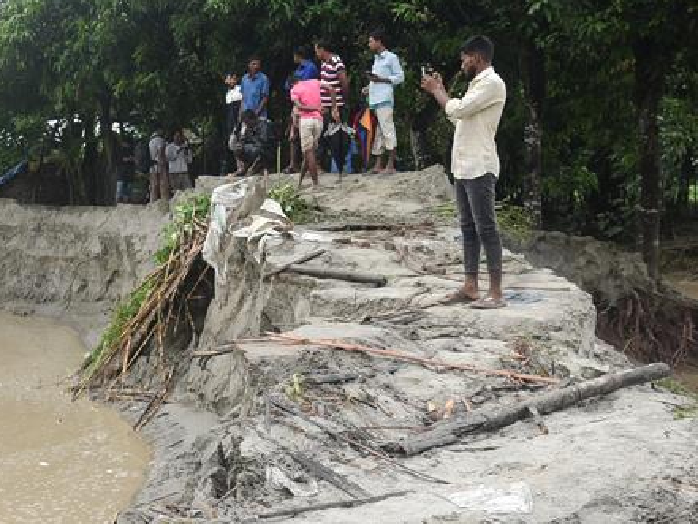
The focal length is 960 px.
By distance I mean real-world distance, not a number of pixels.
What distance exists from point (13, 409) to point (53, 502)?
110 inches

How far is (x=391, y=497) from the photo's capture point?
3.81 m

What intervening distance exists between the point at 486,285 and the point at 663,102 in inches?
425

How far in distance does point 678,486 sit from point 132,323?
20.8 feet

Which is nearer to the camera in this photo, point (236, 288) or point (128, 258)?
point (236, 288)

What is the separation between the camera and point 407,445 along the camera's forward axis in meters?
4.34

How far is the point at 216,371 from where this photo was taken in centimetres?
802

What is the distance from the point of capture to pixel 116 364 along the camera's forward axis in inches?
369

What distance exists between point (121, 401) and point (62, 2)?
7700mm

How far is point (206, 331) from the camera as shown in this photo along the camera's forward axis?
8.74 m

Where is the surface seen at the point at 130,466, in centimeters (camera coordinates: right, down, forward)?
(-167, 157, 723)

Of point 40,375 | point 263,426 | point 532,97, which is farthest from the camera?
point 532,97

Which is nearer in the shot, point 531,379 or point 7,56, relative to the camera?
point 531,379

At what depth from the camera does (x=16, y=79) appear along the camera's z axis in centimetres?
1557

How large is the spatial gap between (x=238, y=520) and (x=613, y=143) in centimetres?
1376

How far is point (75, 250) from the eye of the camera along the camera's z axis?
52.1 ft

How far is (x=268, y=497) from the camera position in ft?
12.7

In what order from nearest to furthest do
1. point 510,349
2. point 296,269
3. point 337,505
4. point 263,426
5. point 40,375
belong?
point 337,505, point 263,426, point 510,349, point 296,269, point 40,375

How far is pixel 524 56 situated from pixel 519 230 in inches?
99.4

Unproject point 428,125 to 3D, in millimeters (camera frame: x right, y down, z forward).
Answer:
(1268, -2280, 16438)

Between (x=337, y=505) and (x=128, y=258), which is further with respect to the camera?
(x=128, y=258)

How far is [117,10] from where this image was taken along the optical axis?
1285 cm

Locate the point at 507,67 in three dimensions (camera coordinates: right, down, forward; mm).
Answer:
(2131, -2706, 13808)
